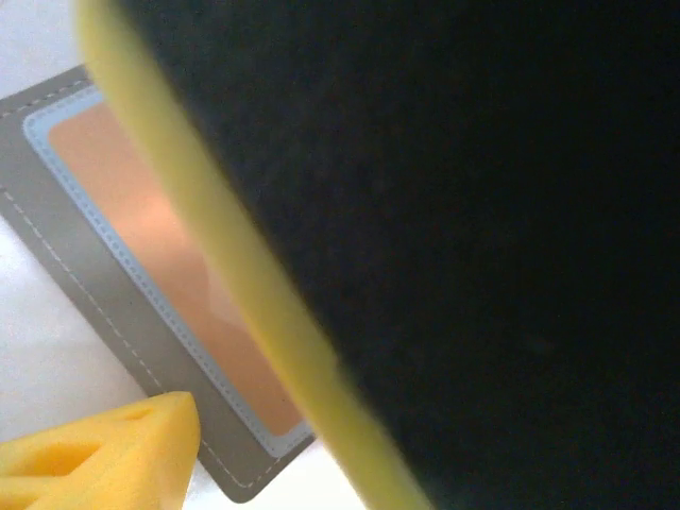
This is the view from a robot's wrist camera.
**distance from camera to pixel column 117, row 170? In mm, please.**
95 mm.

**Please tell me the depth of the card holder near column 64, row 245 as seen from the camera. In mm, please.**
93 mm.

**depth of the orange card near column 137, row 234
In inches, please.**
3.8 in.

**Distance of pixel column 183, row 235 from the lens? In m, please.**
0.101 m.

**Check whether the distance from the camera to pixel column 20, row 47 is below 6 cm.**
Nope.

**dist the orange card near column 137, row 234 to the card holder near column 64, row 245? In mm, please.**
15 mm.

